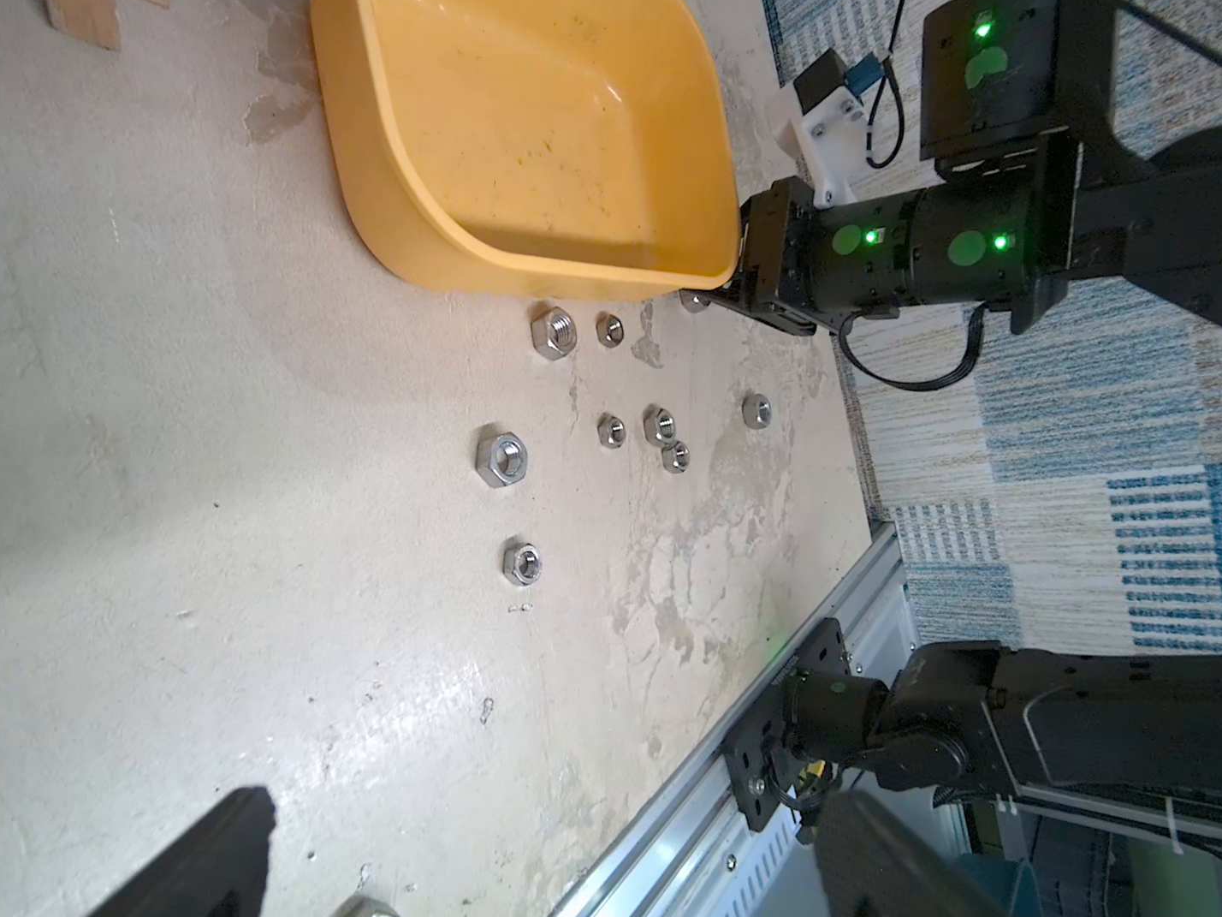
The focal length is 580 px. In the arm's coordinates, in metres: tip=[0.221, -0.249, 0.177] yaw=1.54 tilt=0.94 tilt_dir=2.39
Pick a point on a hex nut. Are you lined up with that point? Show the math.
Hex nut: at (549, 329)
Going straight down, the gripper lands at: (261, 700)
Gap right in the picture ≈ 0.126 m
Gap up in the picture ≈ 0.170 m
Picture right, in the arm's axes = (cos(yaw), sin(yaw)) = (cos(1.54), sin(1.54)) = (0.031, 1.000)
Picture up, in the arm's axes = (-sin(yaw), cos(yaw)) = (-1.000, 0.031)
Move = gap right × picture right + gap up × picture up = 0.126 × (0.031, 1.000) + 0.170 × (-1.000, 0.031) = (-0.166, 0.131) m
Goal = tip + move = (0.221, -0.249) + (-0.166, 0.131) = (0.055, -0.118) m
Distance to move = √((-0.166)² + 0.131²) = 0.211 m
Lined up (within 0.02 m)? 0.211 ≥ 0.02, so no
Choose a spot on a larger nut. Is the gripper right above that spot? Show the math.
Larger nut: at (658, 422)
Going straight down, the gripper lands at: (261, 700)
Gap right in the picture ≈ 0.223 m
Gap up in the picture ≈ 0.141 m
Picture right, in the arm's axes = (cos(yaw), sin(yaw)) = (cos(1.54), sin(1.54)) = (0.031, 1.000)
Picture up, in the arm's axes = (-sin(yaw), cos(yaw)) = (-1.000, 0.031)
Move = gap right × picture right + gap up × picture up = 0.223 × (0.031, 1.000) + 0.141 × (-1.000, 0.031) = (-0.134, 0.227) m
Goal = tip + move = (0.221, -0.249) + (-0.134, 0.227) = (0.087, -0.022) m
Distance to move = √((-0.134)² + 0.227²) = 0.264 m
Lined up (within 0.02 m)? 0.264 ≥ 0.02, so no
